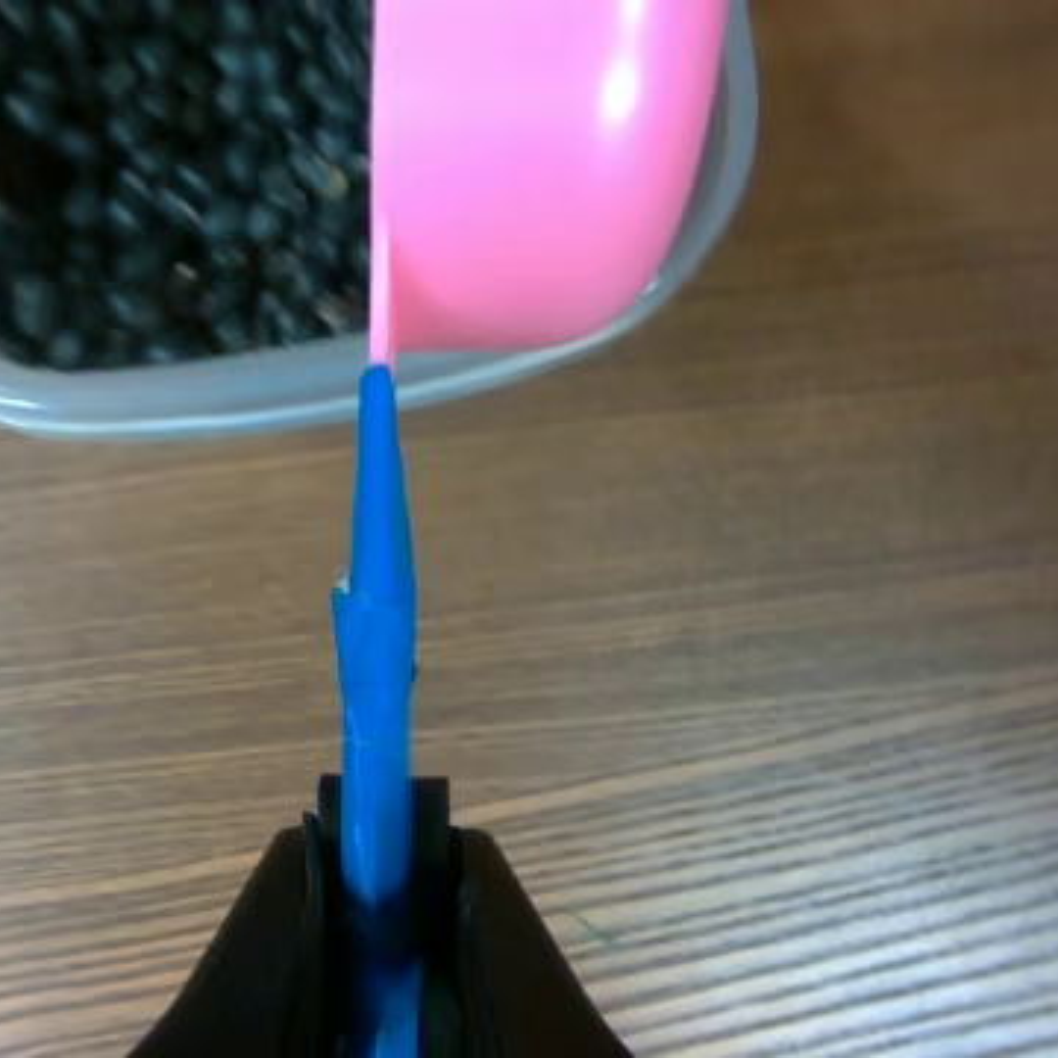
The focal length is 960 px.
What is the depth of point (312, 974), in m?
0.069
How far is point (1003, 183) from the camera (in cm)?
24.8
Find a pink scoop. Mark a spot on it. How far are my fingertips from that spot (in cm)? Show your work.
Where the fingertips would meet: pixel (387, 877), depth ≈ 9.5 cm
Pink scoop: pixel (539, 92), depth ≈ 10.5 cm
Forward = object depth - fingertip depth = 10.5 - 9.5 = 1.0 cm
Right of the fingertips ≈ 1.7 cm
Down from the fingertips ≈ -8.3 cm
Distance = √(forward² + right² + down²) = √(1.0² + 1.7² + (-8.3)²) = 8.5 cm
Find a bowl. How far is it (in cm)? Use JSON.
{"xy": [277, 386], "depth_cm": 16.2}
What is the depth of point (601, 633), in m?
0.239
